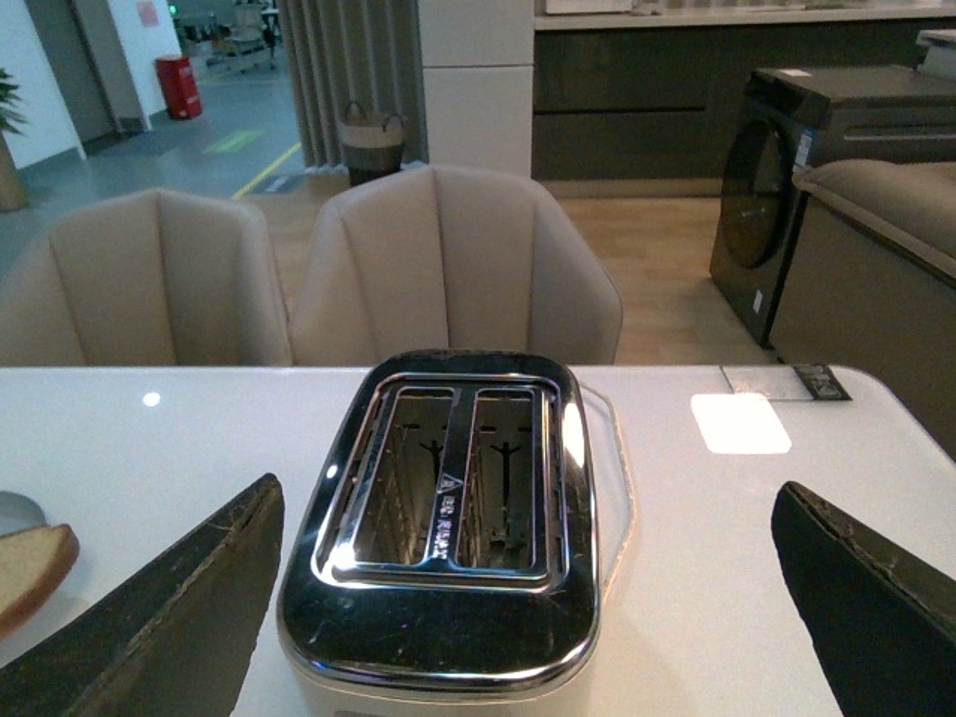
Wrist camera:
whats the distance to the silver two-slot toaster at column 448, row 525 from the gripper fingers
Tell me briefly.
About 21.2 cm straight-line.
